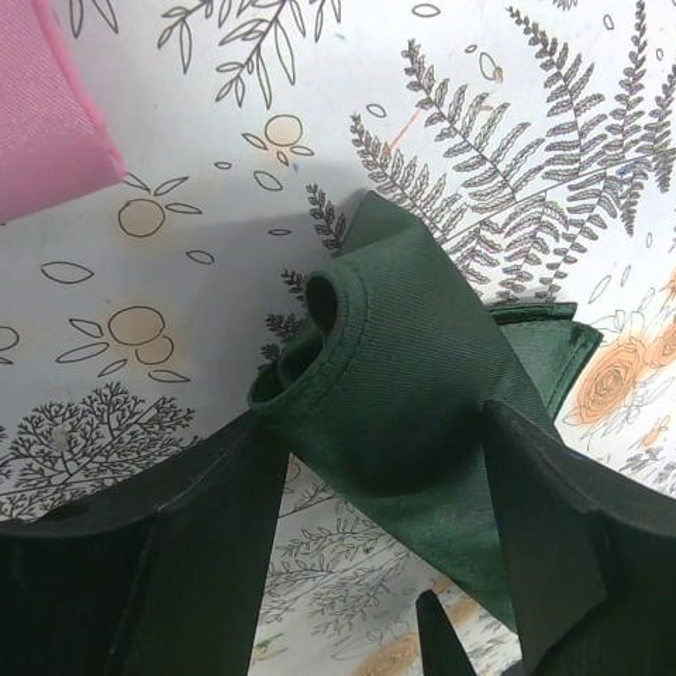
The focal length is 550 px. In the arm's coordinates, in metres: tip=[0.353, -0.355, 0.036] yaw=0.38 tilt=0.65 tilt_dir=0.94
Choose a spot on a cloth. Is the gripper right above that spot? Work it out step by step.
Cloth: pixel (379, 386)
Spot straight below the gripper: (383, 409)
Error right in the picture ≈ -0.011 m
Error up in the picture ≈ 0.022 m
Picture right, in the arm's axes = (cos(yaw), sin(yaw)) = (cos(0.38), sin(0.38)) = (0.929, 0.371)
Picture up, in the arm's axes = (-sin(yaw), cos(yaw)) = (-0.371, 0.929)
Move = error right · picture right + error up · picture up = -0.011 · (0.929, 0.371) + 0.022 · (-0.371, 0.929) = (-0.018, 0.016) m
New position = tip + move = (0.353, -0.355) + (-0.018, 0.016) = (0.335, -0.339) m
Length of the move = √((-0.018)² + 0.016²) = 0.024 m
Lined up (within 0.02 m)? 0.024 ≥ 0.02, so no
